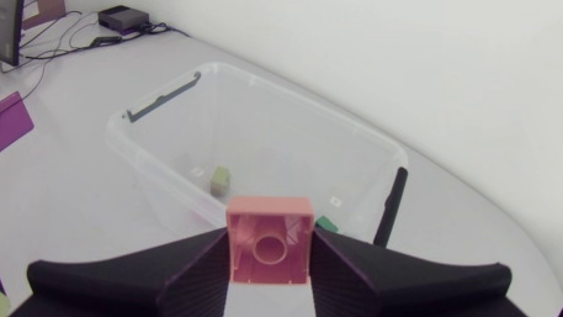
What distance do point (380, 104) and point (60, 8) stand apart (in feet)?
7.222

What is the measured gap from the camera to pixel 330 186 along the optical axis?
37.4cm

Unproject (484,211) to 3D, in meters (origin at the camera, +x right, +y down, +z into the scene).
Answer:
(0.461, 0.119, 0.504)

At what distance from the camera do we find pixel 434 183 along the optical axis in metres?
0.536

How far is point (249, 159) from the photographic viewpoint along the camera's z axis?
42.2 cm

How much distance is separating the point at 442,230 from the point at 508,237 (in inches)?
8.53

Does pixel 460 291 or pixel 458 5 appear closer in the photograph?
pixel 460 291

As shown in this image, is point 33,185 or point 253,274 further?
point 33,185

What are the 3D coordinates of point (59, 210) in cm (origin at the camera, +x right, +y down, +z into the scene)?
(-34.8, 8.1, 33.4)

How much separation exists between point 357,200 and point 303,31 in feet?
1.455

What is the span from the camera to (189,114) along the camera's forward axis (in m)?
0.362

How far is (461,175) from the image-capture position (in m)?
0.567

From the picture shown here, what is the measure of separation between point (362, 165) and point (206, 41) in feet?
2.278

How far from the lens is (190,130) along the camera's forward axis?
37.8 centimetres

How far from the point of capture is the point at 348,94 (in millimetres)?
644

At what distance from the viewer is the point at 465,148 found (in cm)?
53.3

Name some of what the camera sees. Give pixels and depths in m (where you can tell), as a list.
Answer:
- orange duplo brick [270, 234]: 0.097 m
- clear container [261, 90]

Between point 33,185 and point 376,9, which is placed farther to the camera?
point 376,9
